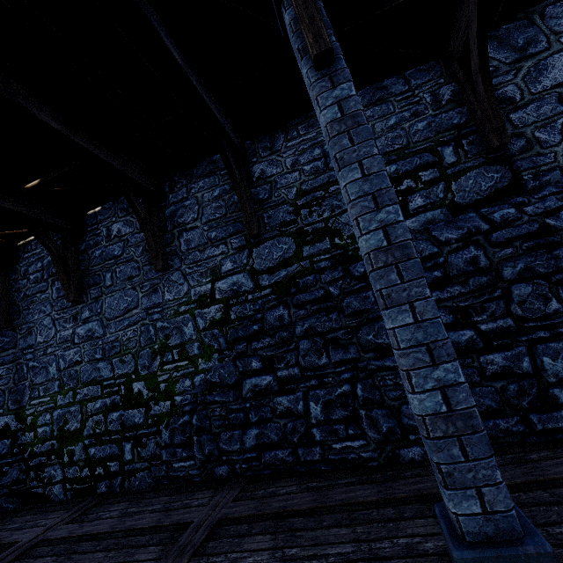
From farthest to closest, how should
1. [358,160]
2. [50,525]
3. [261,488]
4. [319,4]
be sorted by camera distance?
1. [50,525]
2. [261,488]
3. [319,4]
4. [358,160]

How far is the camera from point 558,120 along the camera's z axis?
4.16 m

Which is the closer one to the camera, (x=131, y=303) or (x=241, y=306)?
(x=241, y=306)

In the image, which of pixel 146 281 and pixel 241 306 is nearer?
pixel 241 306

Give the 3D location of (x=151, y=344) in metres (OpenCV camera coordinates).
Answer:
(-2.60, 1.26, 5.63)

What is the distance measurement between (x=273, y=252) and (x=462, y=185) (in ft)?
10.8

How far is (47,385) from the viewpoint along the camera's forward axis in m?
6.21

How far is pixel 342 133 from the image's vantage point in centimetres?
242

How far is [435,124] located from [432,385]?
15.2 feet

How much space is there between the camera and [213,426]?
4.95 m

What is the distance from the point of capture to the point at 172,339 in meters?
5.52

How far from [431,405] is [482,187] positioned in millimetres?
3995

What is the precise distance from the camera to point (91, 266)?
6.38 metres

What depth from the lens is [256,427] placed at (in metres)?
4.57

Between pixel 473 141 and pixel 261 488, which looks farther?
pixel 473 141

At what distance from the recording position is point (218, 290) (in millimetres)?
5402

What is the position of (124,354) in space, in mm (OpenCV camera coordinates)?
(-3223, 1489, 5777)

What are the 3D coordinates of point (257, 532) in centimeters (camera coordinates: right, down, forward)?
(-26, 274, 307)

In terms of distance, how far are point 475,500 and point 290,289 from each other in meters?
3.61

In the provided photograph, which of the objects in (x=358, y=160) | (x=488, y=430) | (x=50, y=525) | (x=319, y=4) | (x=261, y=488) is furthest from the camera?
(x=50, y=525)

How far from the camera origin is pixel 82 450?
571 cm

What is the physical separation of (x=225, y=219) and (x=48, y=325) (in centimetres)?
487

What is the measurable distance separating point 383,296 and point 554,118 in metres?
4.61
